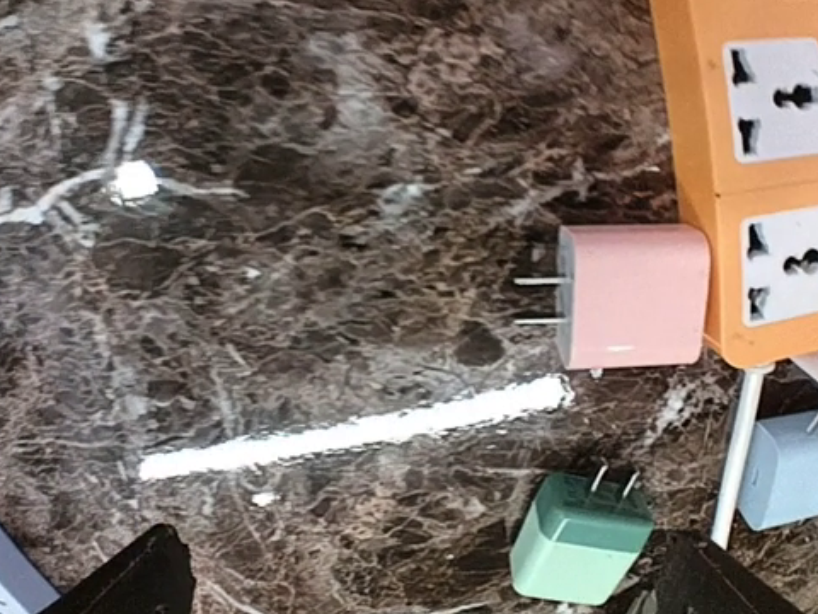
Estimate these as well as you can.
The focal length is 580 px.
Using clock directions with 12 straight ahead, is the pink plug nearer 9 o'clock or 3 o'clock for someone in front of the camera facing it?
9 o'clock
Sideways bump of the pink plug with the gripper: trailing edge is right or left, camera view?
Left
